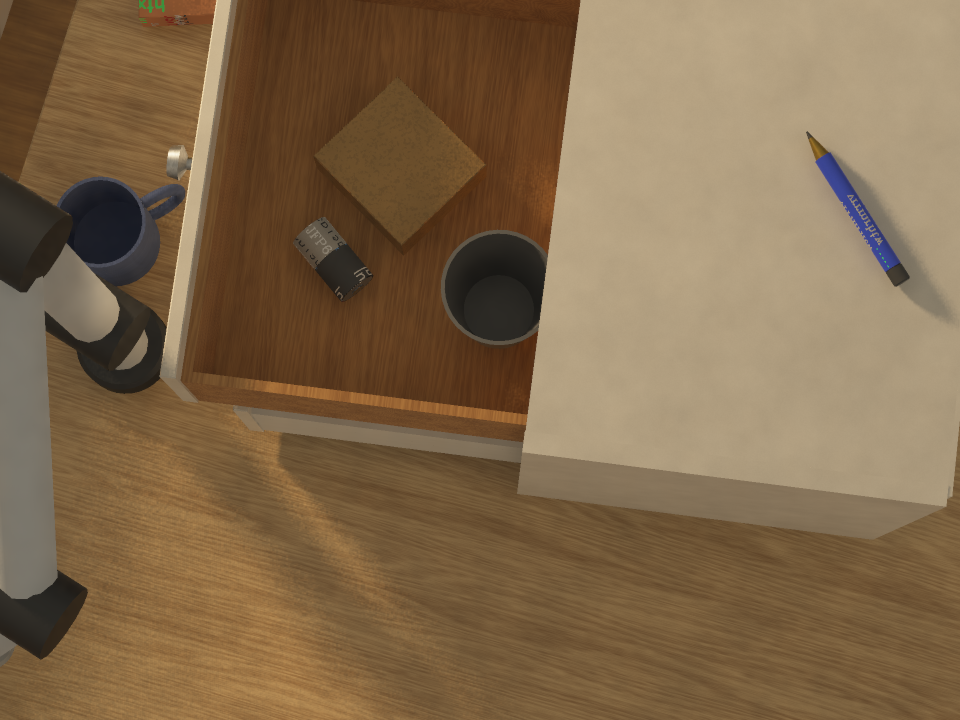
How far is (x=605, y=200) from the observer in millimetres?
1721

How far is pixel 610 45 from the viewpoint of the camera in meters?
1.738

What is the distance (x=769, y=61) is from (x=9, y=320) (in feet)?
1.945

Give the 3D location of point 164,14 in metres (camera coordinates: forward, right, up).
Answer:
(2.053, -0.276, 0.303)

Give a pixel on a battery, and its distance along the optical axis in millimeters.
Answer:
(333, 259), 1837 millimeters

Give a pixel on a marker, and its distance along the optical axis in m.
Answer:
(858, 213), 1.705 m

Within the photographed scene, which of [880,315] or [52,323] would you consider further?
[52,323]

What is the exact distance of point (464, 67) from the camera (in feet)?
6.213

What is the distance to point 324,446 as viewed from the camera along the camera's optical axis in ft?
6.639

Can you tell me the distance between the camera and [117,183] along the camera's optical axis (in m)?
1.969

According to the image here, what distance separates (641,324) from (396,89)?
0.297m

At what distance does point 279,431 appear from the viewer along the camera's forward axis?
6.582 feet

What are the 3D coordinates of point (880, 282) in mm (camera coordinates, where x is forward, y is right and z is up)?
(1711, 292, 57)

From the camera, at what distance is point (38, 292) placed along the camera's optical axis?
1540mm

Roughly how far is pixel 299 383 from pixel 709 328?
1.138ft

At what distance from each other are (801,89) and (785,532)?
44.6 centimetres

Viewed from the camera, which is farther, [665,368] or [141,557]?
[141,557]

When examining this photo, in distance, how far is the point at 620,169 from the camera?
172.4 cm

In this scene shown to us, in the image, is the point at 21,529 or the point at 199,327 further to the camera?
the point at 199,327
